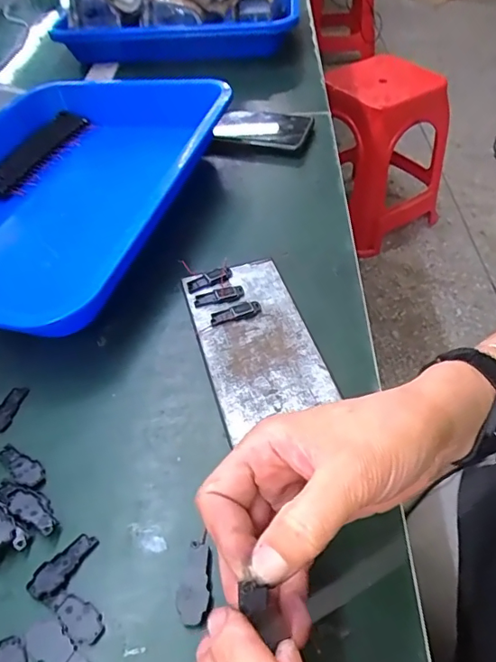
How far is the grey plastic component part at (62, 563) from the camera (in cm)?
27.7
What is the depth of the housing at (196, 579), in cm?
26.7
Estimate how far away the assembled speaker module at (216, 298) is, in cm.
40.3
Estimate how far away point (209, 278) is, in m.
0.415
